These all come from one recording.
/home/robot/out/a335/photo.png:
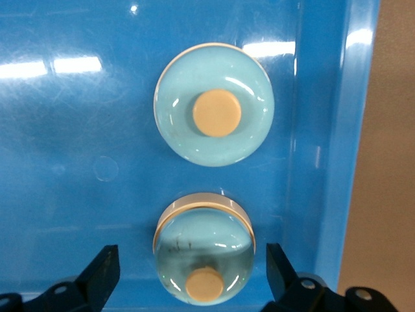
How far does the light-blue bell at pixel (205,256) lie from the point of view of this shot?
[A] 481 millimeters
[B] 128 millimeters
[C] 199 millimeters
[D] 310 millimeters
B
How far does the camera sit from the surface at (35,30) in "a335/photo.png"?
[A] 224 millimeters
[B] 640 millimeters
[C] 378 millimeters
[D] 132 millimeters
D
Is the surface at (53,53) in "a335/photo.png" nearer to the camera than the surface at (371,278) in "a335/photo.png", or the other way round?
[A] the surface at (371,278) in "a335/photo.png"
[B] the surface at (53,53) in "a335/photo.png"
B
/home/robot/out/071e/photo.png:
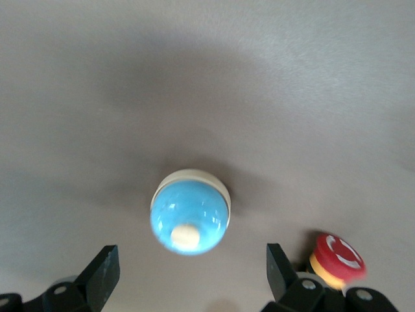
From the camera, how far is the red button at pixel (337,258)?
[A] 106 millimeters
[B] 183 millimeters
B
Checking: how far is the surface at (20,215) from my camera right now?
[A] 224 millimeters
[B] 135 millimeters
A
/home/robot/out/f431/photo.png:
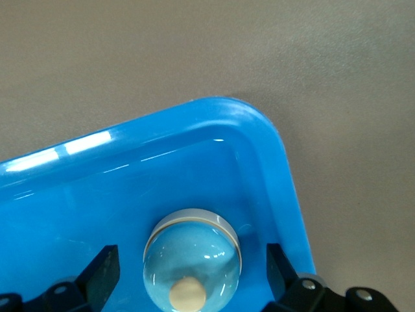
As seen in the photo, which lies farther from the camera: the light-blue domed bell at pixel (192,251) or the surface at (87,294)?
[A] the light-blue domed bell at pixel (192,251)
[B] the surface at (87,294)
A
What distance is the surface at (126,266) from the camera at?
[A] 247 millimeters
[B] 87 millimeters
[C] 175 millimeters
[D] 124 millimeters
C
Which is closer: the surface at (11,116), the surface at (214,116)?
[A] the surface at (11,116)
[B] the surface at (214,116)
B
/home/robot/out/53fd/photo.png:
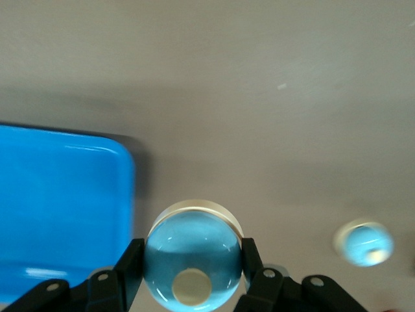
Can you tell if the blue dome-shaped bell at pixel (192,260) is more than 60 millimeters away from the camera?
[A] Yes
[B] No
A
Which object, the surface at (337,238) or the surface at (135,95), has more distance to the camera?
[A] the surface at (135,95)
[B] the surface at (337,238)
B
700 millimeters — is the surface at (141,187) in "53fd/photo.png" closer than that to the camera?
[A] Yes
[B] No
A
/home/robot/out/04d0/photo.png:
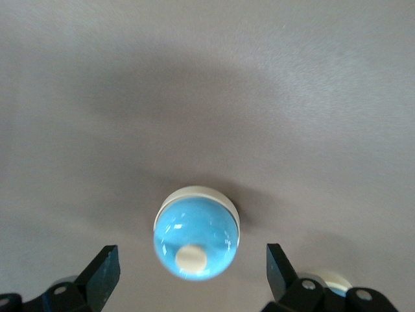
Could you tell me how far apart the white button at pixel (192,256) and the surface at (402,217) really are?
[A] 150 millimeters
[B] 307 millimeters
A
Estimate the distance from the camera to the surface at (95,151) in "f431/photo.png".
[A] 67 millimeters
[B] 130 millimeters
B
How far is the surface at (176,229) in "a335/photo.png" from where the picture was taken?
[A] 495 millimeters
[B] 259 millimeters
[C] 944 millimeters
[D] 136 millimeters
D
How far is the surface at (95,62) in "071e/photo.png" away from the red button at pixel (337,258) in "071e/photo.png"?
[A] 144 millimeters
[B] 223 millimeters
B
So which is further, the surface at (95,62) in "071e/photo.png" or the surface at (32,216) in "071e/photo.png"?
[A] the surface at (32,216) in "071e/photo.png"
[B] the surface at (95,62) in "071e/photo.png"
A
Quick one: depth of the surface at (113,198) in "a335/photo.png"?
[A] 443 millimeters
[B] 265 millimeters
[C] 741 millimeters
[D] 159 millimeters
D
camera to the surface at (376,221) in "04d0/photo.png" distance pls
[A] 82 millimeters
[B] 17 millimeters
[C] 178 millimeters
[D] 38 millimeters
C
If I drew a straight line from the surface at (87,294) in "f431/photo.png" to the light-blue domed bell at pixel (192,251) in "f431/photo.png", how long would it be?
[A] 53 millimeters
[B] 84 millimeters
A
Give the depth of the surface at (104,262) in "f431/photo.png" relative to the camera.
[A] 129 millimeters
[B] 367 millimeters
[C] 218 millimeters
A
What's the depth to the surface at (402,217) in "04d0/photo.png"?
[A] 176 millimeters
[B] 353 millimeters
A
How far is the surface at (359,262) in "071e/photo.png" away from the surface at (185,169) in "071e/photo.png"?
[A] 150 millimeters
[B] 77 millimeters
A
